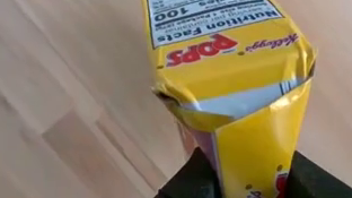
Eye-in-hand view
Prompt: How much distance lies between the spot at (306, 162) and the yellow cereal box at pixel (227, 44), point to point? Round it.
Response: About 4 cm

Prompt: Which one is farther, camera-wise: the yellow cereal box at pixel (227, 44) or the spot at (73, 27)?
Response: The spot at (73, 27)

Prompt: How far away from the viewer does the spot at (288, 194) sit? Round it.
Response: About 9 cm

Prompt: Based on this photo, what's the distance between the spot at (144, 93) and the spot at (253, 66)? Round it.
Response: About 14 cm

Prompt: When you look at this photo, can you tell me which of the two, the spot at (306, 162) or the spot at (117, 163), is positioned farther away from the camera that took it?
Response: The spot at (117, 163)

